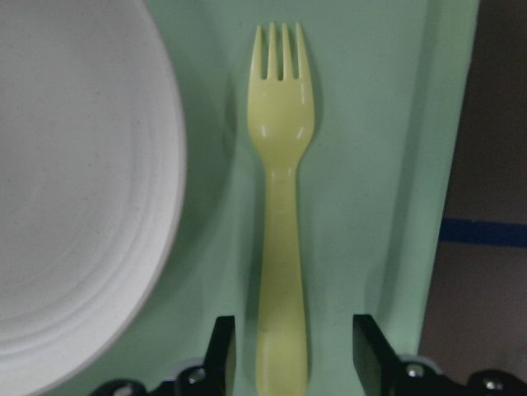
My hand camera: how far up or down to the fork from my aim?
Up: 0.095 meters
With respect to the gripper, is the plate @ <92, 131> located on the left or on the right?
Left
